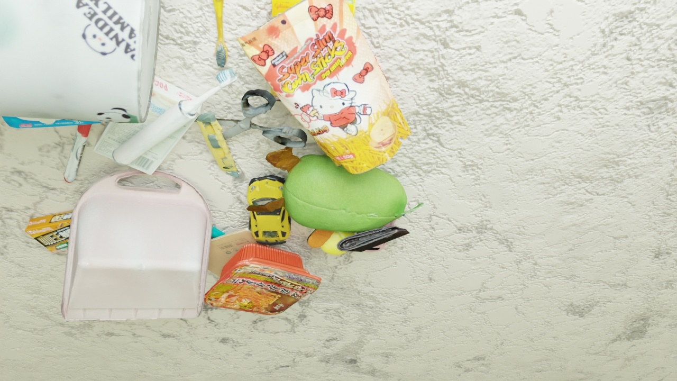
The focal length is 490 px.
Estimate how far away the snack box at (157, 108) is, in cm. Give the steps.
Opposite edges: (169, 83), (109, 158)
Real size ≈ 12.8 cm
Size in pixels = √((169 - 109)² + (158 - 83)²) = 96 px
Depth = focal length · real size / size in pixels = 490 · 12.8 / 96 = 65.3 cm
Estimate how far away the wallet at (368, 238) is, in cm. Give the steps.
Opposite edges: (337, 247), (408, 231)
Real size ≈ 11.6 cm
Size in pixels = √((408 - 337)² + (247 - 231)²) = 73 px
Depth = focal length · real size / size in pixels = 490 · 11.6 / 73 = 77.9 cm
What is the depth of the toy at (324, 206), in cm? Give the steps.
Opposite edges: (275, 167), (422, 204)
Real size ≈ 22.3 cm
Size in pixels = √((422 - 275)² + (204 - 167)²) = 152 px
Depth = focal length · real size / size in pixels = 490 · 22.3 / 152 = 71.9 cm
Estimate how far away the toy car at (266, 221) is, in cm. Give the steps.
Opposite edges: (266, 175), (271, 244)
Real size ≈ 11.2 cm
Size in pixels = √((271 - 266)² + (244 - 175)²) = 69 px
Depth = focal length · real size / size in pixels = 490 · 11.2 / 69 = 79.5 cm
